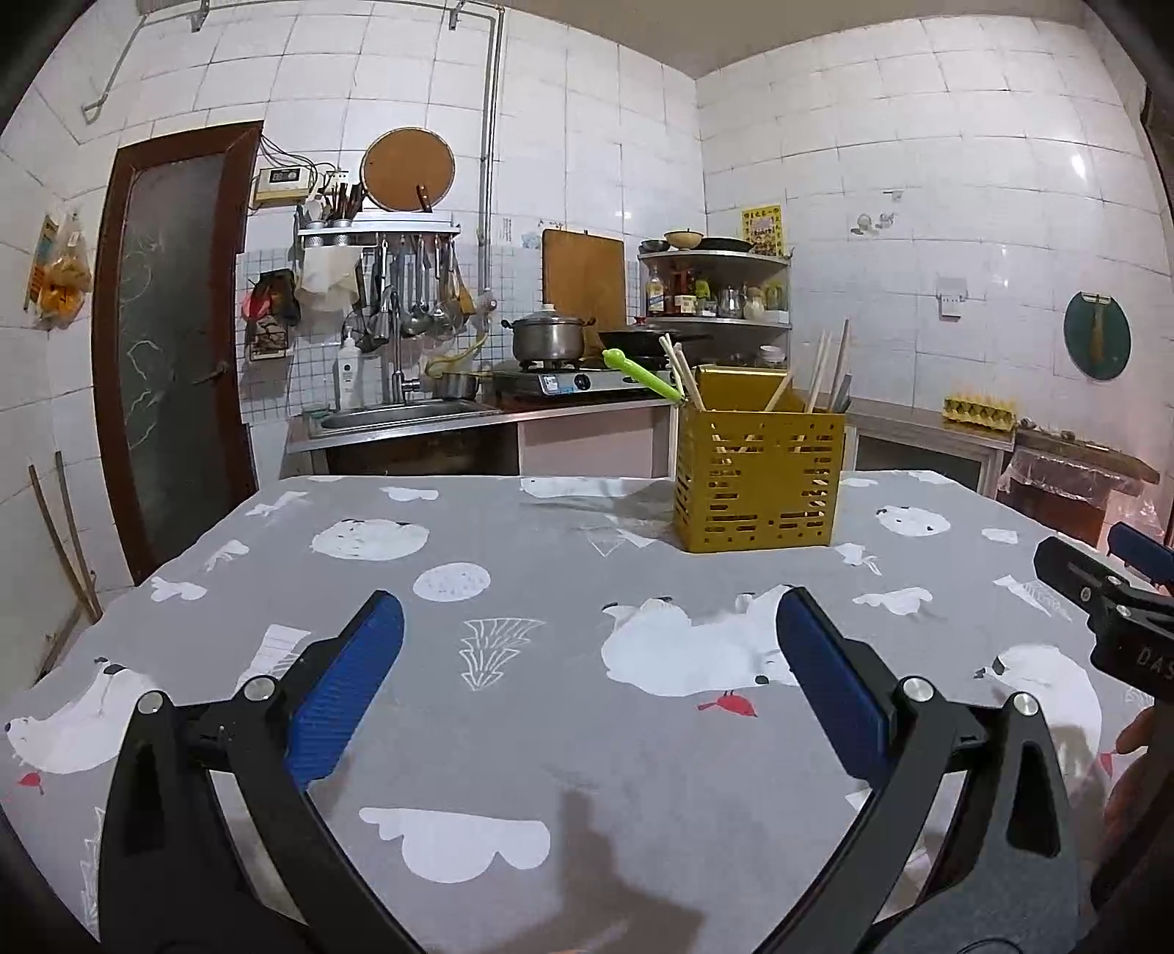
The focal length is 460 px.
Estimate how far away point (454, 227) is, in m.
1.44
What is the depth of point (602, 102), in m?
1.73
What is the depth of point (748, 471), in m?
0.39
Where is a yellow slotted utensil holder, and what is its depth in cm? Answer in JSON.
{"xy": [759, 481], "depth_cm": 38.7}
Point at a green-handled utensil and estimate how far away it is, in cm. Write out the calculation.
Pixel: (636, 373)
Opposite edges: (602, 352), (683, 398)
Apparent size = sqrt((683 - 602)^2 + (398 - 352)^2) = 93 px
Real size ≈ 8.5 cm
Distance from the camera = focal length * real size / apparent size = 460 * 8.5 / 93 = 42.0 cm
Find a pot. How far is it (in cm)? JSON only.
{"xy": [549, 338], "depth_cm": 143.9}
